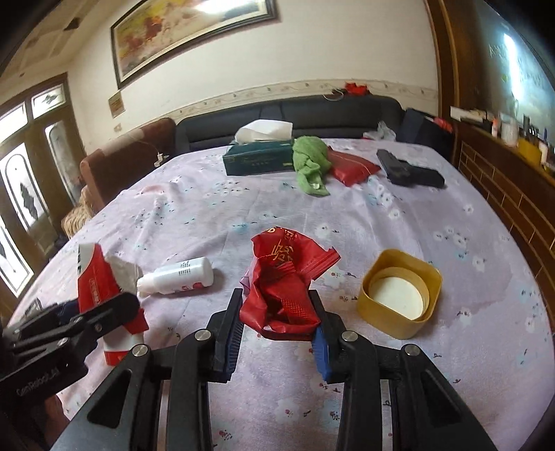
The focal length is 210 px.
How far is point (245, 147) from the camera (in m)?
0.410
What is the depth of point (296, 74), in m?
1.247
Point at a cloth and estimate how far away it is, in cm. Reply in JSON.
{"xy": [311, 163], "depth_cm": 34.0}
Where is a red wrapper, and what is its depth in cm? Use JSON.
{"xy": [278, 309], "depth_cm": 9.8}
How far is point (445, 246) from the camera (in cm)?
19.5
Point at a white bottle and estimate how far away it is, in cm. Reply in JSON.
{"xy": [189, 274], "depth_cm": 19.4}
